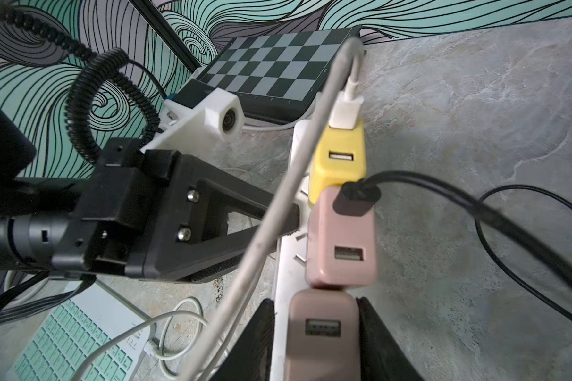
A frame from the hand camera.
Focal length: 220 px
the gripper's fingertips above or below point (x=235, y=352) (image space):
above
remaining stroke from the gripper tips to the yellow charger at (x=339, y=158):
1.3 in
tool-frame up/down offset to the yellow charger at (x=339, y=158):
up 2.1 in
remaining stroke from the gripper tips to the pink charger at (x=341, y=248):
0.2 in
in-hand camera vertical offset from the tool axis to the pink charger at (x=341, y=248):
up 1.1 in
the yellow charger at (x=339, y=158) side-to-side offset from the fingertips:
right 0.5 in
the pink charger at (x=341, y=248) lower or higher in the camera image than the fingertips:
higher
